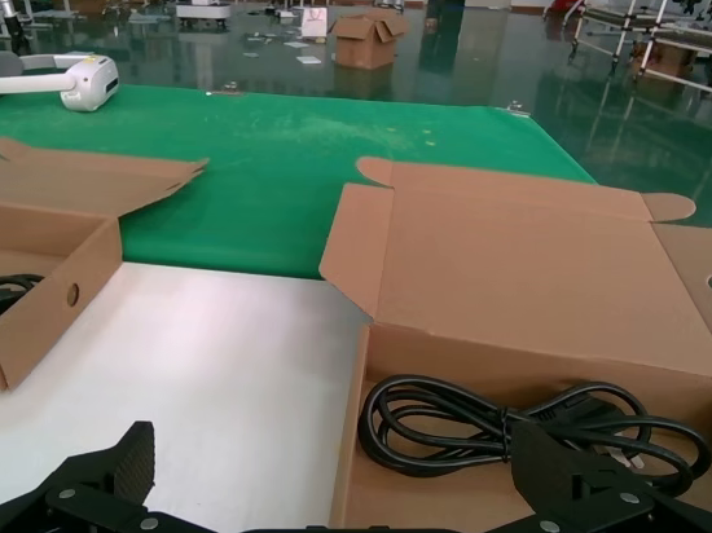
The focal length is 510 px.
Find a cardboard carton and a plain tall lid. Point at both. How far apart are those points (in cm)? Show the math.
Cardboard carton: at (368, 35), depth ≈ 347.3 cm
Plain tall lid: at (100, 184), depth ≈ 58.3 cm
Gap across the image ≈ 146.3 cm
Depth gap = 347.3 - 58.3 = 289.0 cm
Total distance = √(gap across the image² + depth gap²) = √(146.3² + 289.0²) = 323.9 cm
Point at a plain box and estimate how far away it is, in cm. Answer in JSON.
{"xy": [517, 287], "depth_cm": 37.1}
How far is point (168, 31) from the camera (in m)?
4.65
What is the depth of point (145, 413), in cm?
33.9
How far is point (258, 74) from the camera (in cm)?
357.9
